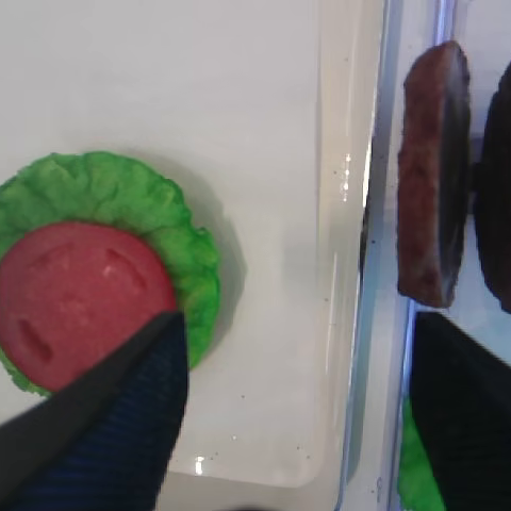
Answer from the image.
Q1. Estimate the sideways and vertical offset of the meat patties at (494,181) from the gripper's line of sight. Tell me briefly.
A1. About 74mm right and 17mm up.

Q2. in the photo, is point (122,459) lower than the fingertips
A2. Yes.

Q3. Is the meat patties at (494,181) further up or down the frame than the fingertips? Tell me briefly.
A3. In the frame, the meat patties at (494,181) appears further up.

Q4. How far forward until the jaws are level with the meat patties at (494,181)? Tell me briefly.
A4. Around 85mm to go.

